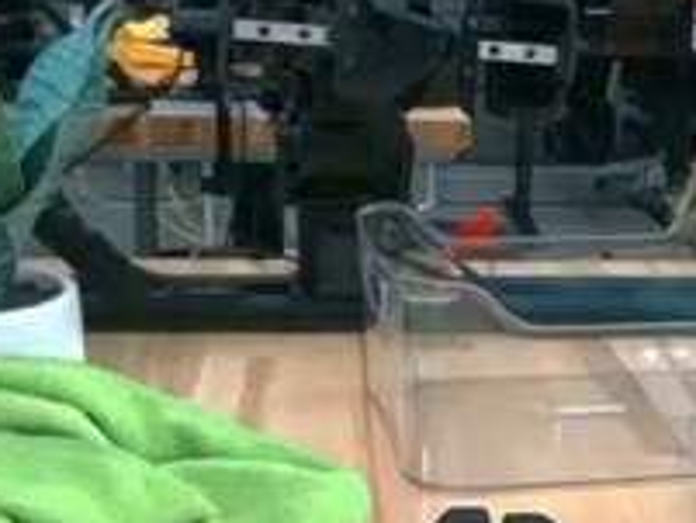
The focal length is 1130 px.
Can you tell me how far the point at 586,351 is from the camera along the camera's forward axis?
53.8 cm

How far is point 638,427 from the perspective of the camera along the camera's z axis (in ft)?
1.806

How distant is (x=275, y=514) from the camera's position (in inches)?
18.57

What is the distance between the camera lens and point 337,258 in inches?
30.21

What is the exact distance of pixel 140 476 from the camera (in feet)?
1.507

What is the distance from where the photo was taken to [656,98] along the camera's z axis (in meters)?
3.223

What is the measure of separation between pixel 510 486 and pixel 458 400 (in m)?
0.052

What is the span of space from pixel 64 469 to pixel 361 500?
0.410 feet

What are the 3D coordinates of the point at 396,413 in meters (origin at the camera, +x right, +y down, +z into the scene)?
(0.025, 0.077, 0.560)

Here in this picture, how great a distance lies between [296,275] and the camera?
32.39 inches

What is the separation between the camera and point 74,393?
49.3 cm

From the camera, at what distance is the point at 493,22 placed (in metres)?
0.586

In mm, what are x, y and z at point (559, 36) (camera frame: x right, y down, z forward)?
(111, -116, 595)

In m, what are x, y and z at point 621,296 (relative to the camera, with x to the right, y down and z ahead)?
(0.134, 0.017, 0.545)
